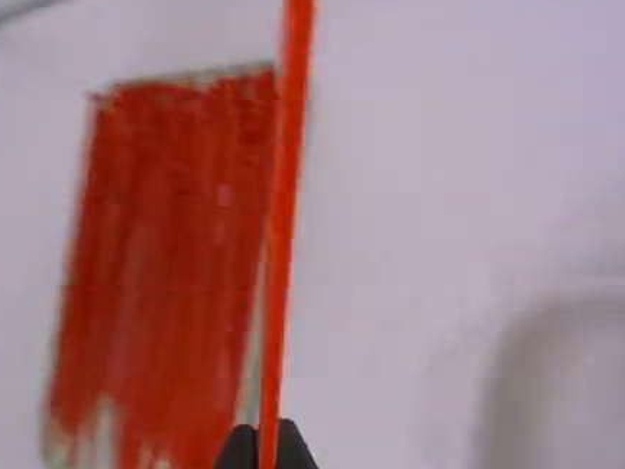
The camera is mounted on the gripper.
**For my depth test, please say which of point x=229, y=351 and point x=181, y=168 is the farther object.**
point x=181, y=168

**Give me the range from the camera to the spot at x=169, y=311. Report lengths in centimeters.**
approx. 44.0 cm

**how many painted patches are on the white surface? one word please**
one

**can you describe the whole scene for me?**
a blurry close view of a white surface with a streaky red patch on the left, uneven along its bottom edge. a long, thin orange-red strip runs from the top of the view down to a small dark piece at the bottom. there's a soft grey shadow or curved shape in the lower right.

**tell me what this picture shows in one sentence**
it's a blurry shot of a thin orange-red strip in front of a white surface with a streaky red rectangle on it.

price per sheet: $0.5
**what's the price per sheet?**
it's $0.5 per sheet.

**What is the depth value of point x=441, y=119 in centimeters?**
approx. 33.1 cm

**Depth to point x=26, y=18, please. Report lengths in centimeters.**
approx. 69.8 cm

